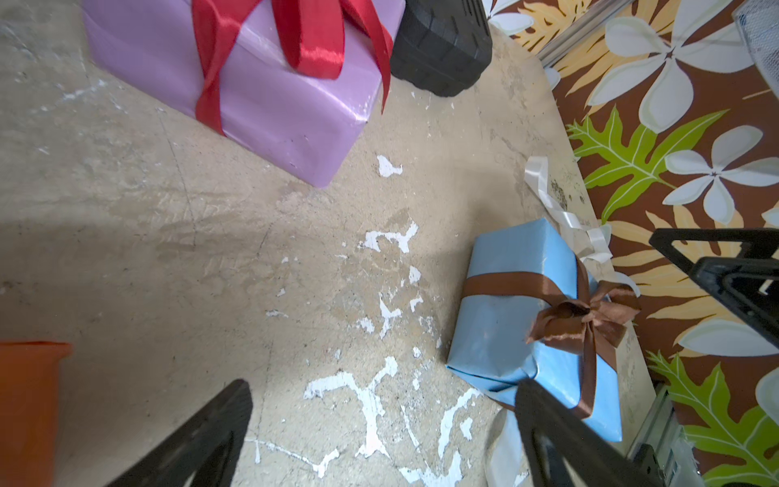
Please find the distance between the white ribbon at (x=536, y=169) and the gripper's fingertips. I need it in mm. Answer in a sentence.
The distance from the fingertips to the white ribbon at (x=536, y=169) is 420 millimeters.
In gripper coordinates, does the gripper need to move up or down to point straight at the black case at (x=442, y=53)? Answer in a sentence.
To aim directly at the black case at (x=442, y=53), the end effector must shift, in its own frame, up.
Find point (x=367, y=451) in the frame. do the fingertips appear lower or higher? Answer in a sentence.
The fingertips are higher in the frame.
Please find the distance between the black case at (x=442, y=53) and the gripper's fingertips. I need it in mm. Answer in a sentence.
The distance from the fingertips to the black case at (x=442, y=53) is 295 millimeters.
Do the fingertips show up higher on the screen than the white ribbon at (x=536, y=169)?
No.
